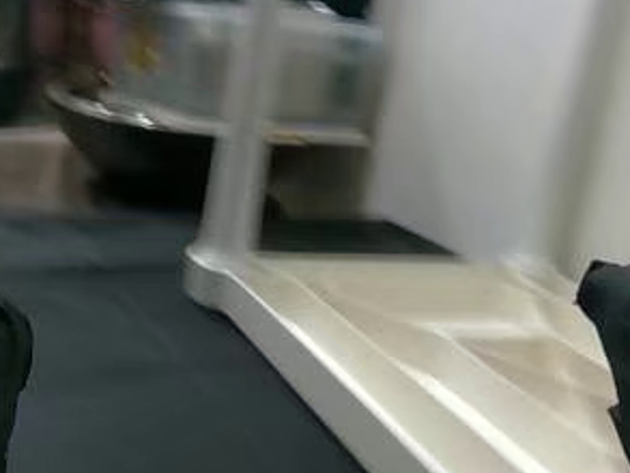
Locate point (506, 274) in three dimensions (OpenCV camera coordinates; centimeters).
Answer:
(17.0, 3.4, 80.5)

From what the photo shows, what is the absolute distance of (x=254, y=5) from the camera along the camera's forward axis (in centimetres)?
64.6

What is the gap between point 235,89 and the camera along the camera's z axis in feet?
2.18

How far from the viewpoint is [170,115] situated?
3.240 ft

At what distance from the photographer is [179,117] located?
38.58 inches

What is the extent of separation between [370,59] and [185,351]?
0.57 meters

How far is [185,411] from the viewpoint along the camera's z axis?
507 millimetres

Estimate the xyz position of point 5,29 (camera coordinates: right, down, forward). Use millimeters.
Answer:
(-430, -287, 1184)

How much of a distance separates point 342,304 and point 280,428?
190mm

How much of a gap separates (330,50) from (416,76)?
106 millimetres

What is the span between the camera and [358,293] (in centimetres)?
71.6

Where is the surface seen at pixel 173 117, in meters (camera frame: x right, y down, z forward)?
(-0.161, -0.134, 0.982)

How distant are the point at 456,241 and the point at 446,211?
0.04m

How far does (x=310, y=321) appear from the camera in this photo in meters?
0.62

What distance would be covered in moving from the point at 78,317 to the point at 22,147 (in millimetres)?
652

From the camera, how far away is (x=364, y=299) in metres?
0.71

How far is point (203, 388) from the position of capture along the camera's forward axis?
539 millimetres

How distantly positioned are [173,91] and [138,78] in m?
0.10
